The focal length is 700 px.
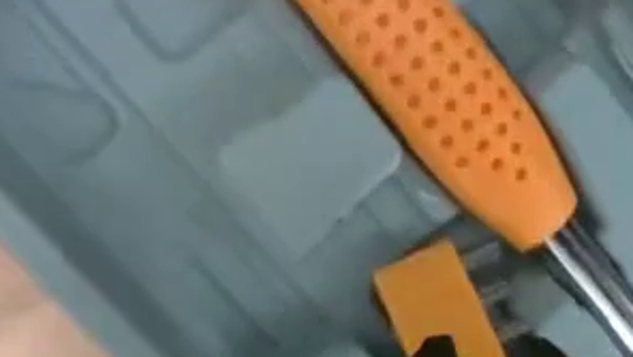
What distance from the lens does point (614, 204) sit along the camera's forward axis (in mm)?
132

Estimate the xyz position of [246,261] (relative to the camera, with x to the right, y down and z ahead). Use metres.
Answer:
(-0.013, 0.016, 0.136)

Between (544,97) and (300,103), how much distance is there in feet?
0.152

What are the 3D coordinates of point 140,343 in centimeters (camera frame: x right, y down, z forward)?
(-2.9, 2.8, 12.0)

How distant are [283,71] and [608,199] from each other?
0.222 feet

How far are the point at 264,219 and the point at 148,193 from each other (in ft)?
0.077

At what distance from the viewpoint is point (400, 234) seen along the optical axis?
0.136 metres

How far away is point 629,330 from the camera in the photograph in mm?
131

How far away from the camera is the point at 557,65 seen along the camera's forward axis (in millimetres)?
133

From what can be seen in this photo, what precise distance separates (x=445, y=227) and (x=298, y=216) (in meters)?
0.030

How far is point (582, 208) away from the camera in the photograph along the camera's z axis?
133mm

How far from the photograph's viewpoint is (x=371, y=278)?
0.444ft

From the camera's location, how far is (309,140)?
5.06 inches

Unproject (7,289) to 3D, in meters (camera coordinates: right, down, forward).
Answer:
(-0.059, 0.022, 0.145)

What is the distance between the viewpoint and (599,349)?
13.1cm

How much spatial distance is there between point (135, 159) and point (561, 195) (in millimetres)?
80

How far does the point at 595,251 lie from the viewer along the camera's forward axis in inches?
5.17
